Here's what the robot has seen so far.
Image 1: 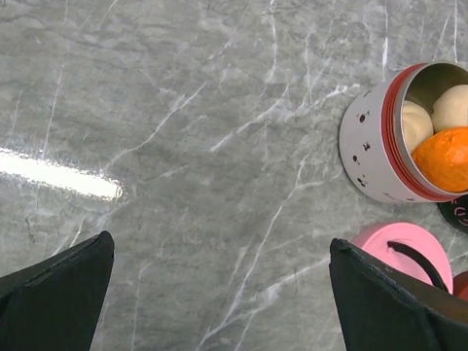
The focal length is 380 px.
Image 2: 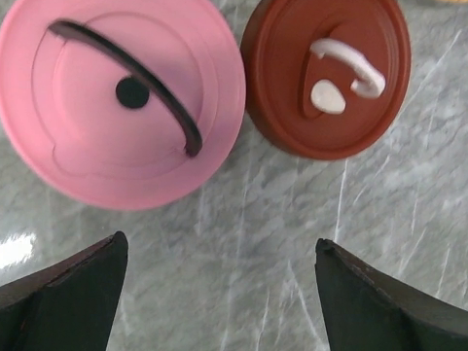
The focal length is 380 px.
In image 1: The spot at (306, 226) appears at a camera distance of 338 millimetres.
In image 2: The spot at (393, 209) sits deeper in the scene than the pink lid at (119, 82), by 109 millimetres.
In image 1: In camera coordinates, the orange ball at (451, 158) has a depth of 285 millimetres.
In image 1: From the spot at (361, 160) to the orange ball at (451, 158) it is 69 millimetres.
